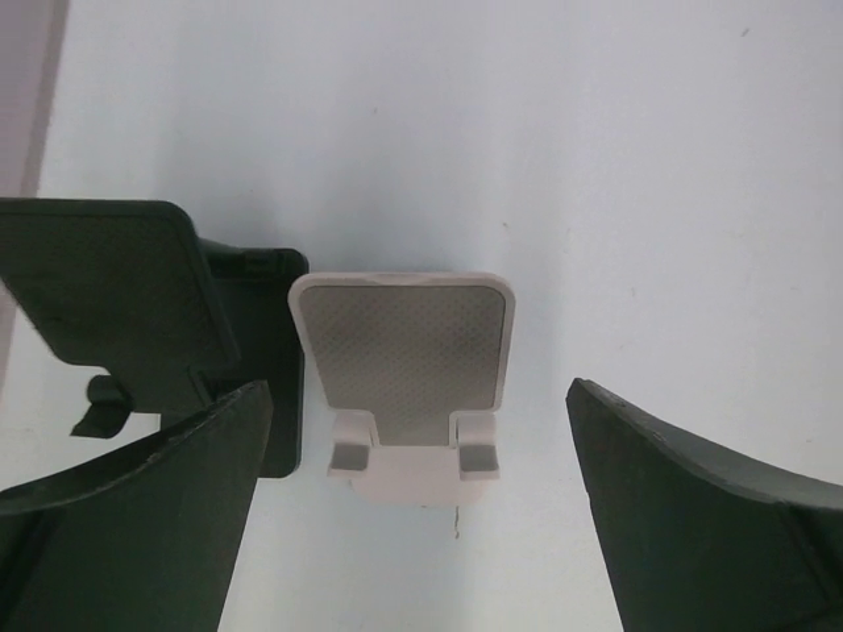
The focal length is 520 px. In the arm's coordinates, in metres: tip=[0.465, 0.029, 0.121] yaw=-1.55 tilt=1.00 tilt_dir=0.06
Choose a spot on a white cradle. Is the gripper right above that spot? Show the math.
White cradle: pixel (402, 382)
Spot straight below the gripper: (425, 381)
Error right in the image ~ -0.008 m
Error up in the image ~ -0.001 m
Image right, in the arm's axes = (cos(yaw), sin(yaw)) = (cos(-1.55), sin(-1.55)) = (0.021, -1.000)
Image up, in the arm's axes = (-sin(yaw), cos(yaw)) = (1.000, 0.021)
Move = error right * image right + error up * image up = -0.008 * (0.021, -1.000) + (-0.001) * (1.000, 0.021) = (-0.001, 0.008) m
Goal = tip + move = (0.465, 0.029) + (-0.001, 0.008) = (0.464, 0.037) m
Length of the move = sqrt((-0.001)**2 + 0.008**2) = 0.008 m
Lined up (within 0.02 m)? 0.008 < 0.02, so yes
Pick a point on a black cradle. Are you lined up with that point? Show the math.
Black cradle: pixel (145, 311)
Spot straight below the gripper: (425, 381)
Error right in the image ~ -0.093 m
Error up in the image ~ 0.023 m
Image right, in the arm's axes = (cos(yaw), sin(yaw)) = (cos(-1.55), sin(-1.55)) = (0.021, -1.000)
Image up, in the arm's axes = (-sin(yaw), cos(yaw)) = (1.000, 0.021)
Move = error right * image right + error up * image up = -0.093 * (0.021, -1.000) + 0.023 * (1.000, 0.021) = (0.021, 0.093) m
Goal = tip + move = (0.465, 0.029) + (0.021, 0.093) = (0.486, 0.122) m
Length of the move = sqrt(0.021**2 + 0.093**2) = 0.095 m
Lined up (within 0.02 m)? 0.095 >= 0.02, so no
